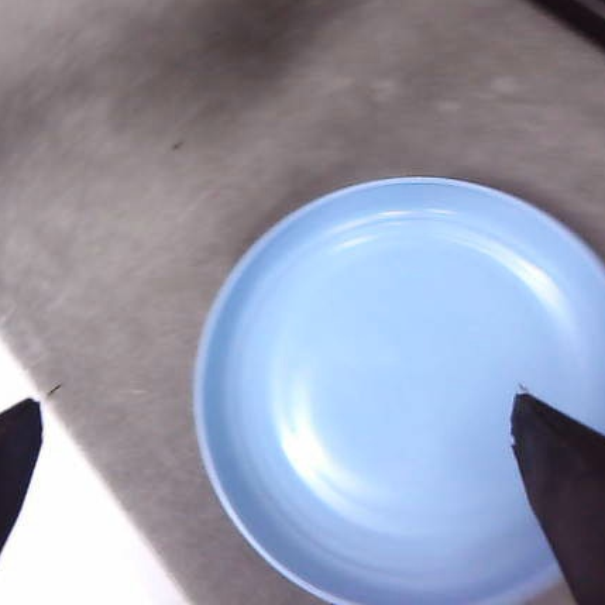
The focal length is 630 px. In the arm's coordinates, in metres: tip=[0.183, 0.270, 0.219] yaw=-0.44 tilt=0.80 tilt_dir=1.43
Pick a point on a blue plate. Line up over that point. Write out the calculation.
Blue plate: pixel (375, 333)
Going straight down, the gripper lands at: (392, 478)
Offset right in the image ≈ -0.004 m
Offset up in the image ≈ 0.067 m
Image right, in the arm's axes = (cos(yaw), sin(yaw)) = (cos(-0.44), sin(-0.44)) = (0.905, -0.426)
Image up, in the arm's axes = (-sin(yaw), cos(yaw)) = (0.426, 0.905)
Move = offset right * image right + offset up * image up = -0.004 * (0.905, -0.426) + 0.067 * (0.426, 0.905) = (0.025, 0.062) m
Goal = tip + move = (0.183, 0.270) + (0.025, 0.062) = (0.208, 0.332) m
Distance to move = sqrt(0.025^2 + 0.062^2) = 0.067 m
Lined up before the move (within 0.02 m)? 0.067 >= 0.02, so no
